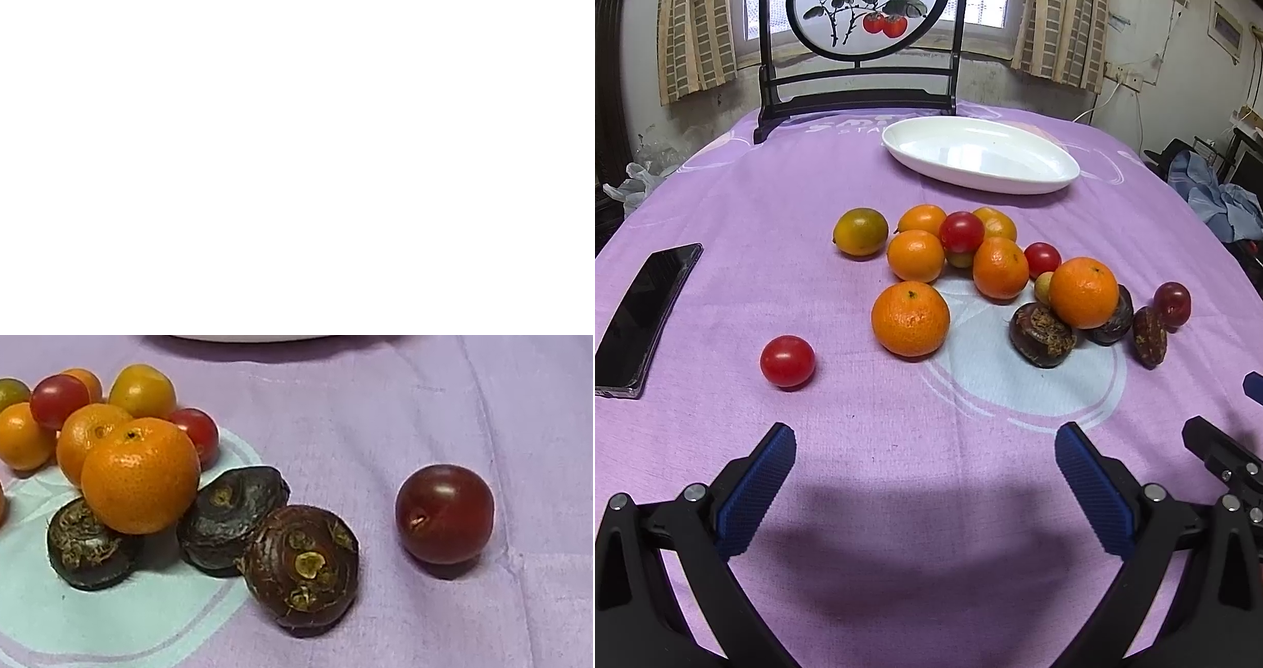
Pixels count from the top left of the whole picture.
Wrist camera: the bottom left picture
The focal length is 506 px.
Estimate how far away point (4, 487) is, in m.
0.242
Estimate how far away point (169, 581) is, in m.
0.195
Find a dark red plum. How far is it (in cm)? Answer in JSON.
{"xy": [443, 514], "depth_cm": 17.7}
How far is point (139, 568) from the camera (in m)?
0.200
